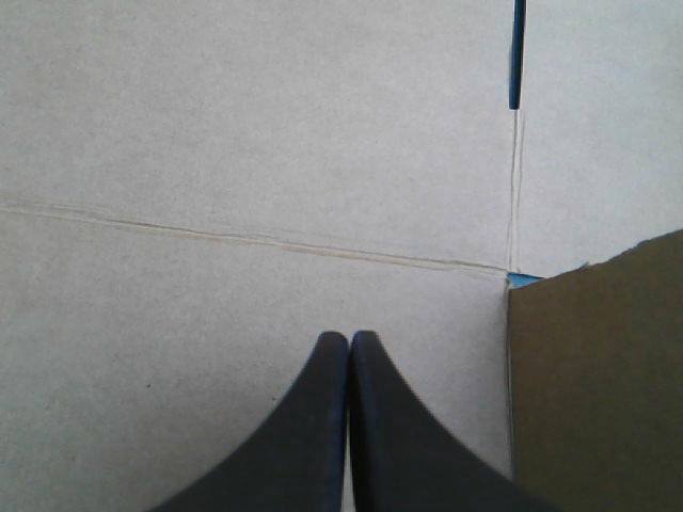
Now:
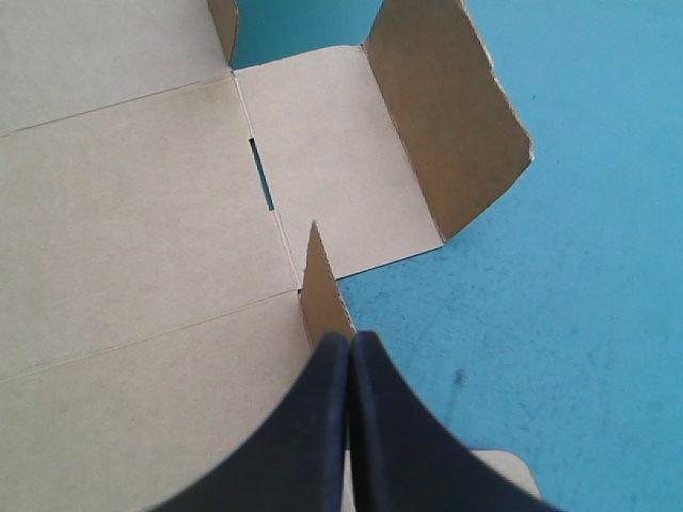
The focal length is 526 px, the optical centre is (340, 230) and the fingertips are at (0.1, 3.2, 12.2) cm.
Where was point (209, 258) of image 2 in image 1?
[376, 145]
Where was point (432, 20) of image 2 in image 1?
out of view
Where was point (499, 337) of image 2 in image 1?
out of view
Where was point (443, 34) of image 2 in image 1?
out of view
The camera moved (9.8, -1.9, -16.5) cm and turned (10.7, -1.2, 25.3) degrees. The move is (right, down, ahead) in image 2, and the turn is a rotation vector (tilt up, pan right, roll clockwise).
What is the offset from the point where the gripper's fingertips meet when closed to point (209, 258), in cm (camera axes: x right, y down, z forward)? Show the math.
Same point in image 1: (376, 145)
Lens distortion: small
Corrected for the turn = (376, 145) rotated by (-10.7, 1.2, -25.3) degrees = (368, 231)
Disparity in x = 368 - 209 = 159 px
Pixels from centre = 368 - 340 = 28 px
Depth = (focal length × move right - pixels from centre × move ahead) / disparity = (526 × 9.8 - 28 × (-16.5)) / 159 = (5154.8 - (-462)) / 159 = 5616.8 / 159 = 35.3 cm
Right of the camera = (x - centre x) × depth / focal length = (209 - 340) × 35.3 / 526 = -8.8 cm
Down from the camera = (y - centre y) × depth / focal length = (258 - 230) × 35.3 / 526 = 1.9 cm
Offset = (right, down, depth) - fingertips = (-8.8, 1.9, 35.3) - (0.1, 3.2, 12.2) = (-8.9, -1.3, 23.1) cm
Between the fingers? no
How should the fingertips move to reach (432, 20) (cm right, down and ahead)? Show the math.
Same point in image 1: out of view, so can't triangulate
Depth by eye ≈ 32.1 cm
Right of the camera = (x - centre x) × depth / focal length = (432 - 340) × 32.1 / 526 = 5.6 cm
Down from the camera = (y - centre y) × depth / focal length = (20 - 230) × 32.1 / 526 = -12.8 cm
Offset = (right, down, depth) - fingertips = (5.6, -12.8, 32.1) - (0.1, 3.2, 12.2) = (5.5, -16.0, 19.9) cm
Between the fingers? no
